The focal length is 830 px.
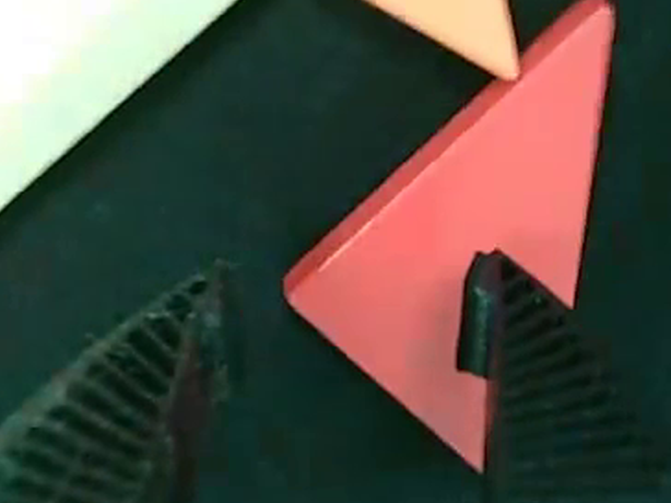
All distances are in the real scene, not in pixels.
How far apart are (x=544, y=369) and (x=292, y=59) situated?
0.061 meters

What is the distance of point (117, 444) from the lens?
0.095 meters

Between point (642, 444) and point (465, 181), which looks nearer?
point (642, 444)

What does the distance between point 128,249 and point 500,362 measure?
0.066 meters

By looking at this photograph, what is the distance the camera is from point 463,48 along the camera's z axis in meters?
0.133

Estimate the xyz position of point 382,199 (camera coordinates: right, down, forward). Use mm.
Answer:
(8, -9, 141)

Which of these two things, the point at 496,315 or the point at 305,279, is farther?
the point at 305,279

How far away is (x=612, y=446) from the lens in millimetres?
95

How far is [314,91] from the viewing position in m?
0.133

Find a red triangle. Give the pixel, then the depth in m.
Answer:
[447,201], 0.142 m

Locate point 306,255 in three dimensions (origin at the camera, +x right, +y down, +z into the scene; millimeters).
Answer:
(-5, 1, 145)

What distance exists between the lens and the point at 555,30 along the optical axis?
135mm

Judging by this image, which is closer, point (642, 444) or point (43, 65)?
point (642, 444)

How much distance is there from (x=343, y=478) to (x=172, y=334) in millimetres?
65

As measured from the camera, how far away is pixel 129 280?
142 millimetres

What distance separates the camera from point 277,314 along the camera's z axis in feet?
0.488

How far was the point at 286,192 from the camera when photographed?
0.459ft
